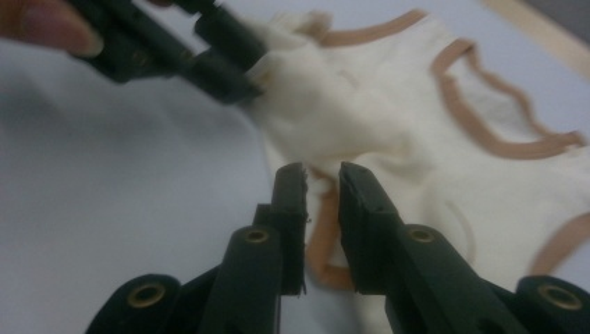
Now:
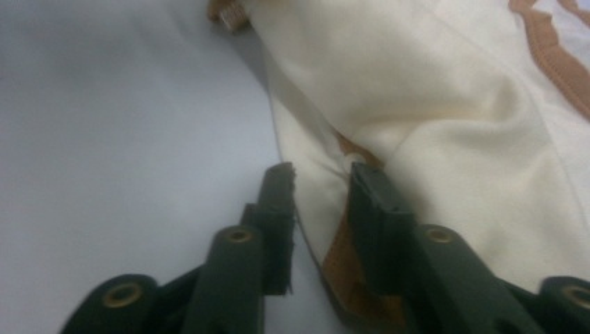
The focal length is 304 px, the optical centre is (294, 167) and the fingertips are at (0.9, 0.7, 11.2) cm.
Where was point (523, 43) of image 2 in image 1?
[437, 98]
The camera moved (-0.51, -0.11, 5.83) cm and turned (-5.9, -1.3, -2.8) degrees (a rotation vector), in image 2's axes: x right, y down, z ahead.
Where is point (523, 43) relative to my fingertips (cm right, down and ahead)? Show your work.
Same point in image 1: (437, 98)
Lens distortion: small
Corrected for the turn = (437, 98) rotated by (5.9, 1.3, 2.8) degrees = (454, 71)
Shift in x = 454 − 523 = -69 px
Pixels from centre = 454 − 294 = 160 px
Depth = (focal length × move right − pixels from centre × move ahead) / shift = (304 × (-0.51) − 160 × 5.83) / (-69) = (-155.04 − 932.8) / (-69) = -1087.84 / (-69) = 15.8 cm
Right of the camera ≈ 12.1 cm
Down from the camera ≈ -6.5 cm
From the fingertips = (right, down, depth) − fingertips = (12.1, -6.5, 15.8) − (0.9, 0.7, 11.2) = (11.2, -7.2, 4.6) cm
Between the fingers? no
